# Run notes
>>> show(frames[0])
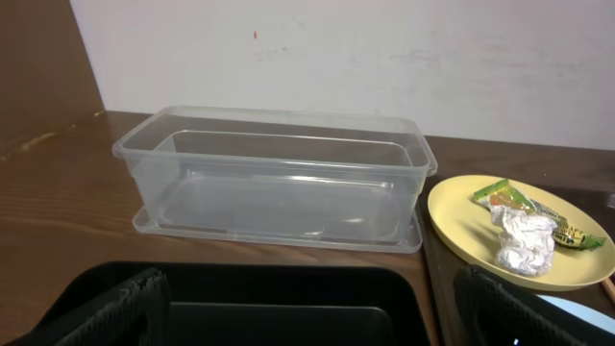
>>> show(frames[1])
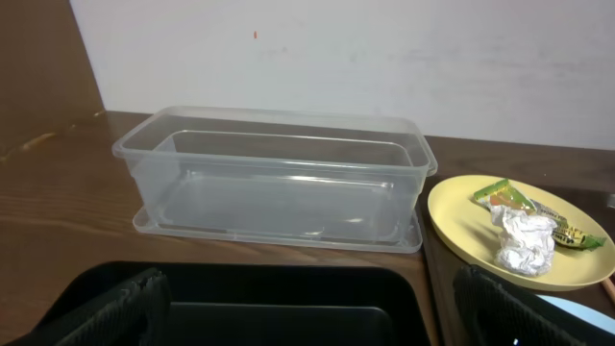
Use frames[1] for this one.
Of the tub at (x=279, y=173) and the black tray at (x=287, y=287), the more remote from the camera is the tub.
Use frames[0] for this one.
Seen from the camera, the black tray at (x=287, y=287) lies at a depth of 26.7cm.
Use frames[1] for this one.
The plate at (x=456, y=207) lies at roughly 39.3cm from the camera.
